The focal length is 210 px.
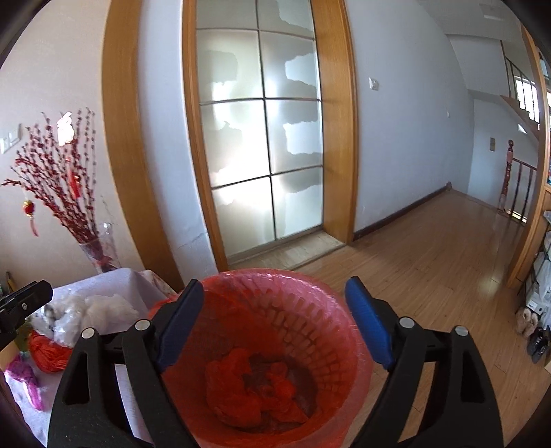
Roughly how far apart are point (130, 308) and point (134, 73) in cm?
85.4

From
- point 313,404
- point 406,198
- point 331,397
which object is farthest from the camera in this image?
point 406,198

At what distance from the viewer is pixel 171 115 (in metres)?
0.713

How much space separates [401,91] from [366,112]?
0.588 meters

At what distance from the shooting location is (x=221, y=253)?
105.3 centimetres

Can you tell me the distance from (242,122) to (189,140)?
472 mm

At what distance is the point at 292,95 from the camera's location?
3.994 ft

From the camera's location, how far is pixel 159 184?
0.798m

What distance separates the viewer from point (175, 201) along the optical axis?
86.0cm

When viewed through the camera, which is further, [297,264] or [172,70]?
[297,264]

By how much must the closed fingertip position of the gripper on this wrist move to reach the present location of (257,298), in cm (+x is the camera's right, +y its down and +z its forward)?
(-3.1, 8.7, 21.1)

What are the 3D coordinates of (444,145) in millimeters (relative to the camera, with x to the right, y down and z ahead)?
(2280, -1059, 2050)

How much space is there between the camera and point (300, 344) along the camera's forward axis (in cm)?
35.6

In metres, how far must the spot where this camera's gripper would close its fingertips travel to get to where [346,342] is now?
0.173

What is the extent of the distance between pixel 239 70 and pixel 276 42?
350 mm

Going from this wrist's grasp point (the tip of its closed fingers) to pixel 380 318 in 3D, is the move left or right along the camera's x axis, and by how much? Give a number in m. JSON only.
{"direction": "right", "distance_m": 0.043}

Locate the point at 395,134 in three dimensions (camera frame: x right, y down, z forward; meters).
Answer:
(0.989, -0.741, 1.434)

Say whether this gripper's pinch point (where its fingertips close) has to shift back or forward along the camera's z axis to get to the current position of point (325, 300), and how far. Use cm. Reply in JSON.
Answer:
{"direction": "forward", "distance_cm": 14.7}

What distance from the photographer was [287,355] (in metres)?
0.387

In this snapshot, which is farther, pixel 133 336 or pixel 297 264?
pixel 297 264

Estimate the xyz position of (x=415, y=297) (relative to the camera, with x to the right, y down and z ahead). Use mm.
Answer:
(829, 432, 1005)

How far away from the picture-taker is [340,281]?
1228mm

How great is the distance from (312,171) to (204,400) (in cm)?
150.7

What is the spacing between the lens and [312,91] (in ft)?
4.181

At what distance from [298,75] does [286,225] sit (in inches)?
43.28

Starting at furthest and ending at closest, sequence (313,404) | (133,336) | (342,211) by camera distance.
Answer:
1. (342,211)
2. (313,404)
3. (133,336)
